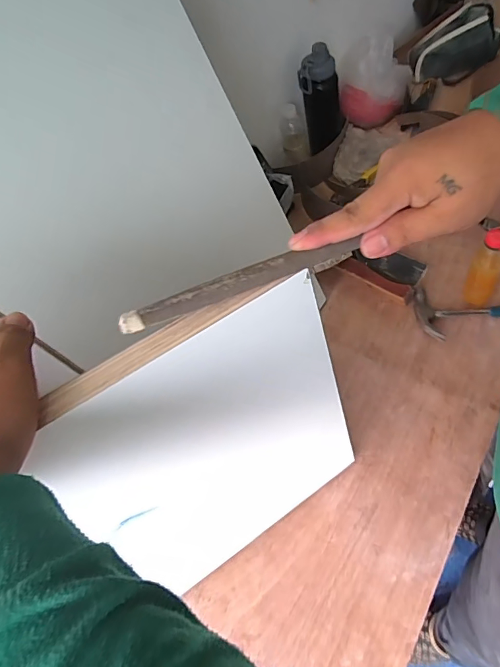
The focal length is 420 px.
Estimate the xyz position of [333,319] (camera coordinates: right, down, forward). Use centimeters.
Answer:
(16.1, -3.0, 76.0)

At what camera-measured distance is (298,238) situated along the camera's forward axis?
0.907 ft

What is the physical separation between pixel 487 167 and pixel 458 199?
2.5 cm

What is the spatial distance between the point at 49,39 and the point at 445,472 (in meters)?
0.731

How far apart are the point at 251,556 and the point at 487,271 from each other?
558 mm

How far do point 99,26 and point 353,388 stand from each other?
1.933 feet

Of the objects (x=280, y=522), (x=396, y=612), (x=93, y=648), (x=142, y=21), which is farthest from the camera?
(x=280, y=522)

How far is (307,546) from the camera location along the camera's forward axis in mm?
624

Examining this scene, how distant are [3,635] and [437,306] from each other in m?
0.727

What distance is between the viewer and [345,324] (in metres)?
0.758

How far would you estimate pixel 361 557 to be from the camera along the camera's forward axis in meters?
0.601

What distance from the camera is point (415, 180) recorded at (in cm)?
24.4

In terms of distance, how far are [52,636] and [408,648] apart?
21.03 inches

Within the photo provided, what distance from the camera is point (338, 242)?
0.898 feet

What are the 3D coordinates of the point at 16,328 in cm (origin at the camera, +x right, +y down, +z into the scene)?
(-14.1, -0.7, 29.7)

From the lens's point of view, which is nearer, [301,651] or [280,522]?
[301,651]

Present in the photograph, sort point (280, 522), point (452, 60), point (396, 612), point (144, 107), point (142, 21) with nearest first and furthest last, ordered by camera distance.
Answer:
point (142, 21) < point (144, 107) < point (396, 612) < point (280, 522) < point (452, 60)

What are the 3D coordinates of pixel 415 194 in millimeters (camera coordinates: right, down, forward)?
(108, -90, 249)

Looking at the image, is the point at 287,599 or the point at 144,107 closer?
the point at 144,107

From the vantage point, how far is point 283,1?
0.764m

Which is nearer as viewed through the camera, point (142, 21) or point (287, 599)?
point (142, 21)

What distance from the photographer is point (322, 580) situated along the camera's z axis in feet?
1.977

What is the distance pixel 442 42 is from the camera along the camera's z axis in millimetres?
951
